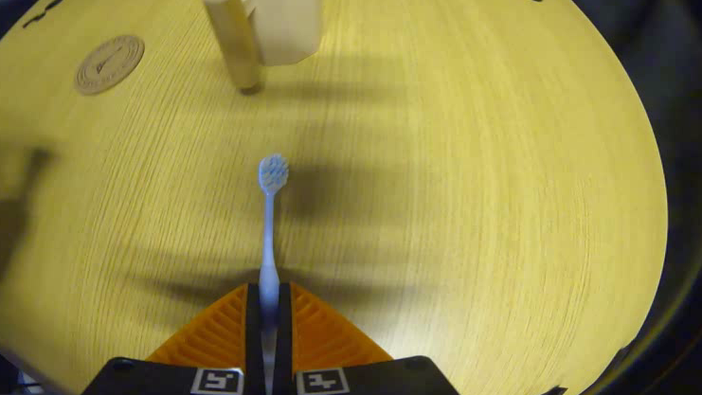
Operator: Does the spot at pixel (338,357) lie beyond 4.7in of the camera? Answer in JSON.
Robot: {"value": false}
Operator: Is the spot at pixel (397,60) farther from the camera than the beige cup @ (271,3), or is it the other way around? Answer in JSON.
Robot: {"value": "spot at pixel (397,60)"}
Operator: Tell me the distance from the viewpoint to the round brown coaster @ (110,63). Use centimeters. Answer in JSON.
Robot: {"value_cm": 20.4}
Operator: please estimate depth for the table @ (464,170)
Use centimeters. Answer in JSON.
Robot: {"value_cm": 20.8}
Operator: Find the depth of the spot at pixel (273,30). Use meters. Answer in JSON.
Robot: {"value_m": 0.181}
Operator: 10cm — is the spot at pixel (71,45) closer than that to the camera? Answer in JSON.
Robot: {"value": false}
